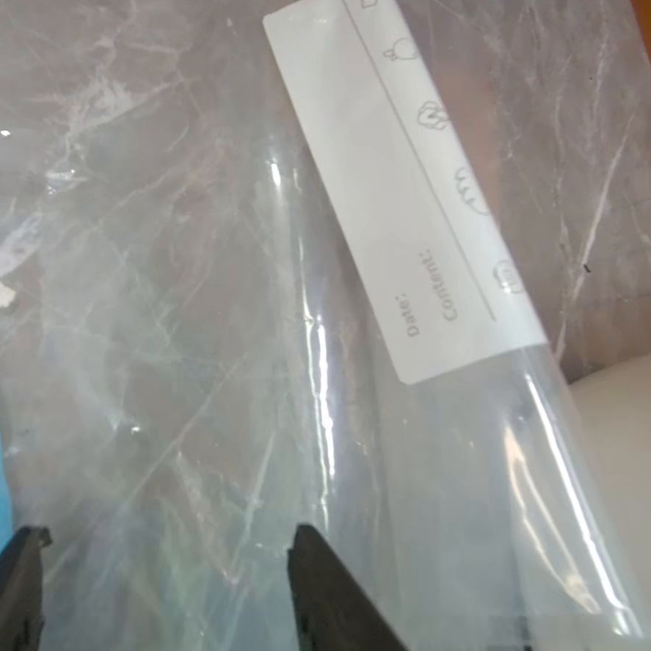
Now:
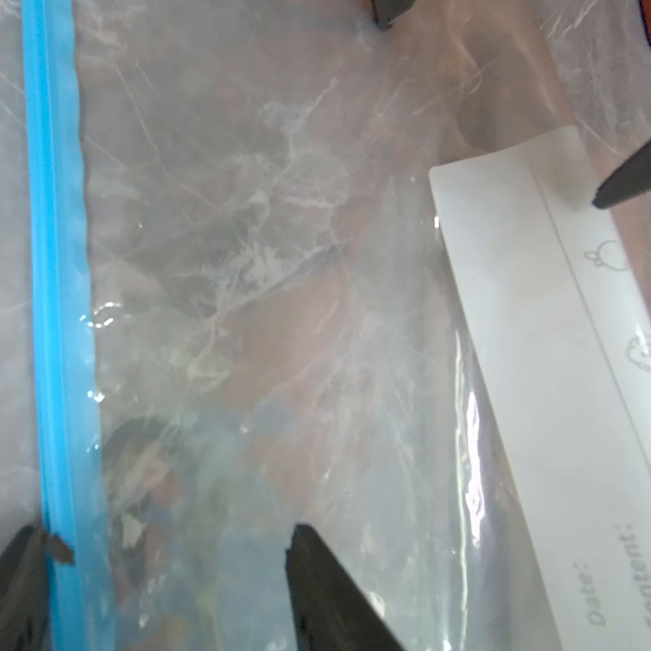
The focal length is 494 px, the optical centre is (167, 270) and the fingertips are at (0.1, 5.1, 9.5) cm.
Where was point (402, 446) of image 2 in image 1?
[258, 245]
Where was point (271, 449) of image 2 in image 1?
[132, 240]
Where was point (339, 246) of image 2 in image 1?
[186, 83]
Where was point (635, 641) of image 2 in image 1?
[438, 334]
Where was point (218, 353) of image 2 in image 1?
[74, 162]
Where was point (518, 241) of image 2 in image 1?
[337, 57]
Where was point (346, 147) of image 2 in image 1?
[187, 6]
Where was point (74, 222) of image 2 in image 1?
out of view
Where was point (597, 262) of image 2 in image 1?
[392, 57]
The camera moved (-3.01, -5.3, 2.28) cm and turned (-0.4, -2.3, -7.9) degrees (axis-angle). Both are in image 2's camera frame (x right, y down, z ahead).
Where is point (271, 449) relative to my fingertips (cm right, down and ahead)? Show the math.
Same point in image 1: (132, 240)
Lens distortion: small
With the camera's turn undone = (132, 240) rotated by (0.4, 2.3, 7.9) degrees = (156, 233)
Disparity in y = 233 - 449 = -216 px
Pixels from centre = 233 - 270 = -37 px
Depth = (focal length * move down - pixels from centre * move ahead) / disparity = (494 * (-5.3) - (-37) * 2.28) / (-216) = (-2618.2 - (-84.36)) / (-216) = -2533.84 / (-216) = 11.7 cm
Right of the camera ~ 2.5 cm
Down from the camera ~ 4.0 cm
Offset = (right, down, depth) - fingertips = (2.5, 4.0, 11.7) - (0.1, 5.1, 9.5) = (2.4, -1.1, 2.2) cm
Between the fingers? no
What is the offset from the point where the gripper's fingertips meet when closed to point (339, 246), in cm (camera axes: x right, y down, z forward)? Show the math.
Same point in image 1: (186, 83)
Lens distortion: small, but non-square pixels can throw off triangulation
Depth by eye ~ 14.9 cm
Right of the camera = (x - centre x) * depth / focal length = (339 - 167) * 14.9 / 494 = 5.2 cm
Down from the camera = (y - centre y) * depth / focal length = (246 - 270) * 14.9 / 494 = -0.7 cm
Offset = (right, down, depth) - fingertips = (5.2, -0.7, 14.9) - (0.1, 5.1, 9.5) = (5.1, -5.8, 5.4) cm
Between the fingers? no
